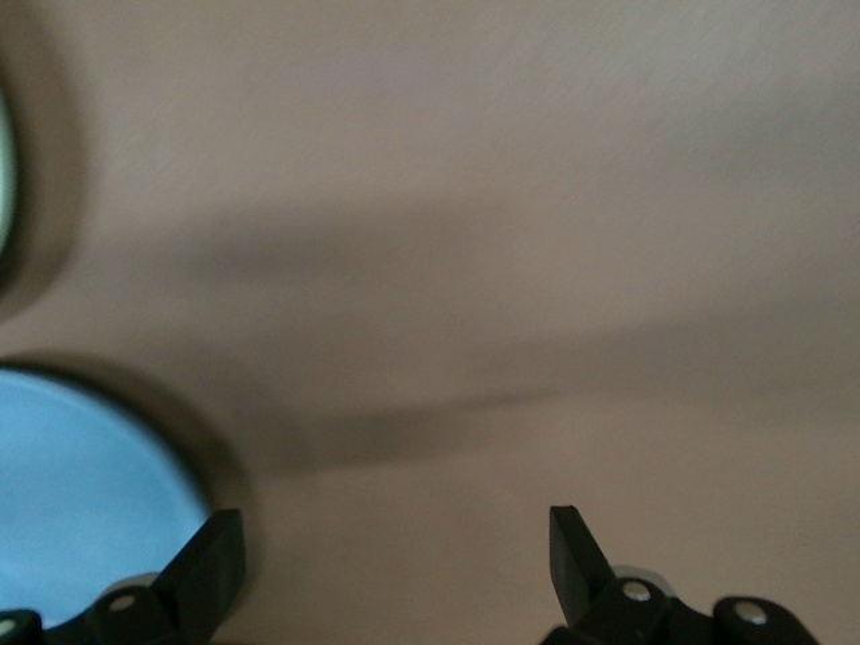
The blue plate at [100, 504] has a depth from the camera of 11 inches.
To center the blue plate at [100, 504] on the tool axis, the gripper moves 7 inches to the left and 2 inches down.
